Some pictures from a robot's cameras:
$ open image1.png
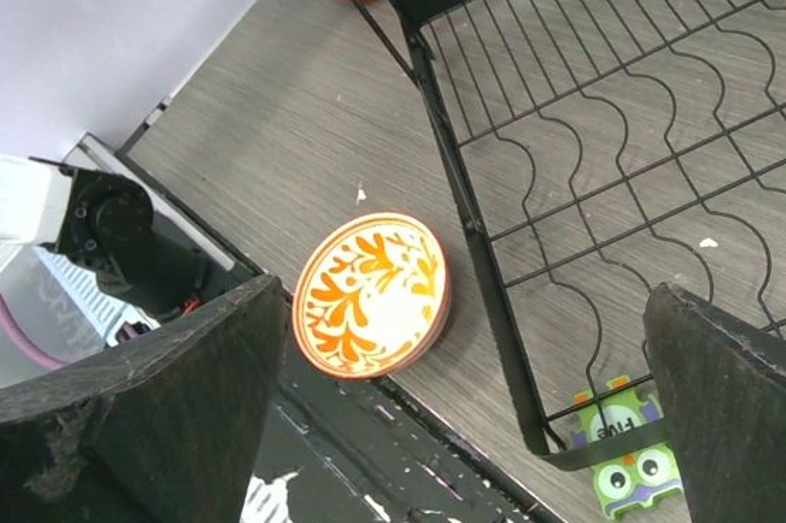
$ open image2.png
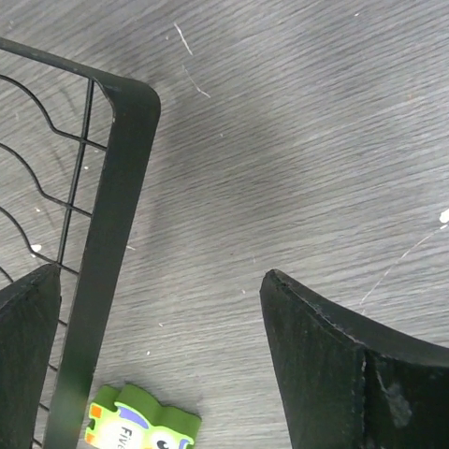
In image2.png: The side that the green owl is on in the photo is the left.
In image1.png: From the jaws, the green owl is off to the right as seen in the photo.
